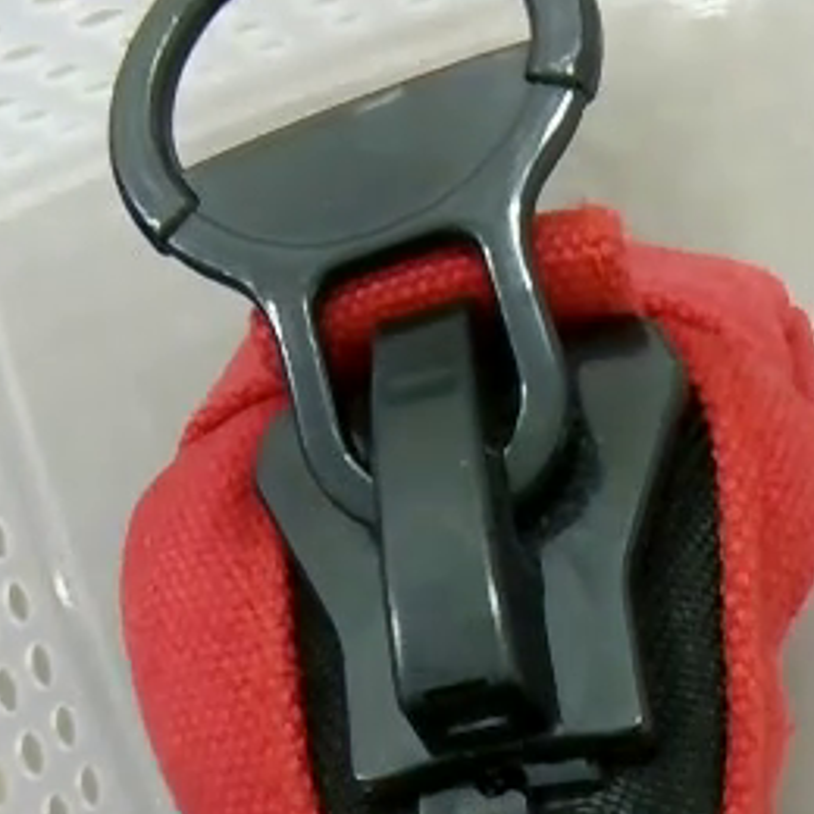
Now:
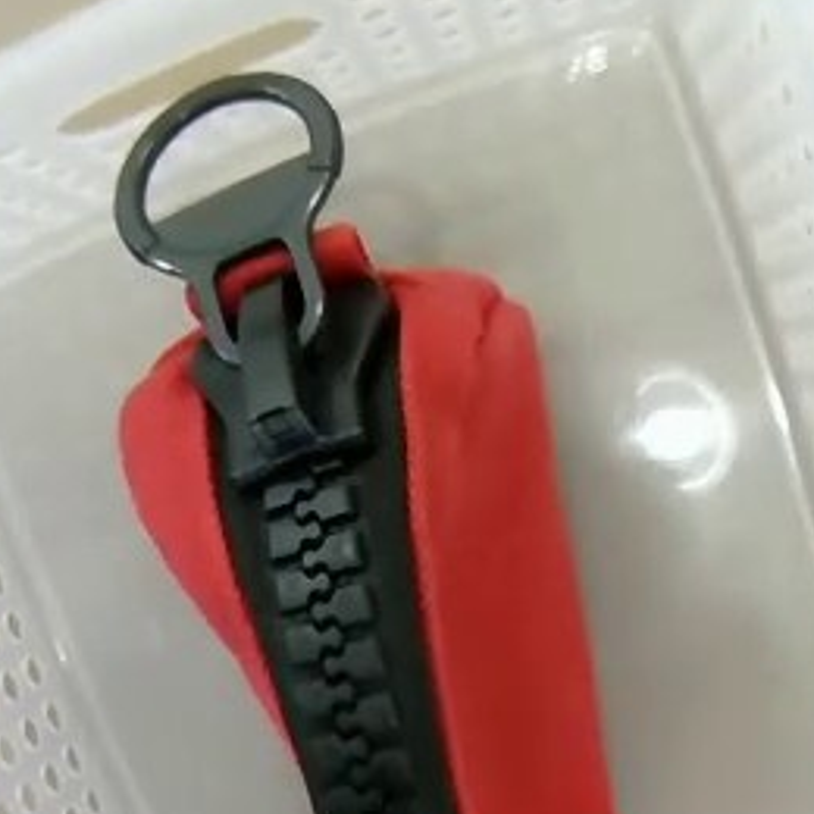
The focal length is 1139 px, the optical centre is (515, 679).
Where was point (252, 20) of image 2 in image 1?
out of view
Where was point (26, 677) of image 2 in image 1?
[48, 742]
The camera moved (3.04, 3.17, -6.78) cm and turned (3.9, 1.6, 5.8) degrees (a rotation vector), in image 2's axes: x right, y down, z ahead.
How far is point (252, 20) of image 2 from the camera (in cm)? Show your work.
In image 1: out of view, so can't triangulate
Estimated depth ≈ 17.1 cm
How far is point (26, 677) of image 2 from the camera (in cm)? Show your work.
In image 1: (48, 742)
Lens distortion: too large to triangulate
Estimated depth ≈ 24.7 cm
